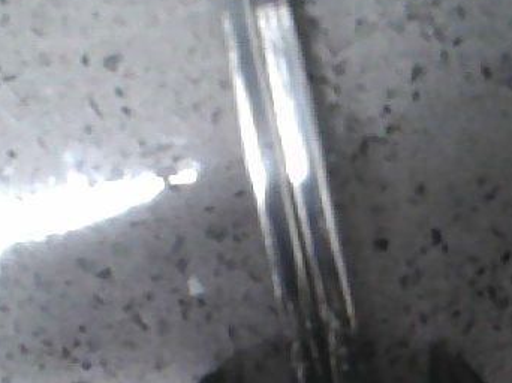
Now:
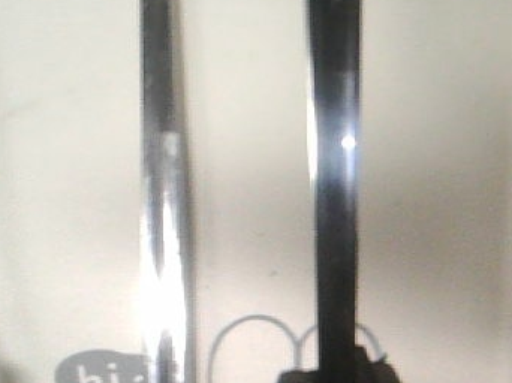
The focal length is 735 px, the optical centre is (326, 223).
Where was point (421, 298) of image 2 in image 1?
out of view
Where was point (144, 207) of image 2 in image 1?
out of view
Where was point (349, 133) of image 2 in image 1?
moved
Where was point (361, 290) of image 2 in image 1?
out of view
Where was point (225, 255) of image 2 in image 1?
out of view
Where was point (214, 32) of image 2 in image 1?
out of view
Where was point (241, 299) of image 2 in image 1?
out of view
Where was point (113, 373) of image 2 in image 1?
out of view
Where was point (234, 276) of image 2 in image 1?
out of view
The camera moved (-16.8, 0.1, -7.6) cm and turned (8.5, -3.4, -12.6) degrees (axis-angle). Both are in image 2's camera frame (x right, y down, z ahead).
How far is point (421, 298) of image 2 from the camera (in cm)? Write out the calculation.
Match in image 1: out of view, so can't triangulate
Depth ≈ 19.5 cm
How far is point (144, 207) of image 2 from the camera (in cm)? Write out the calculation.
Match in image 1: out of view, so can't triangulate
Depth ≈ 19.5 cm
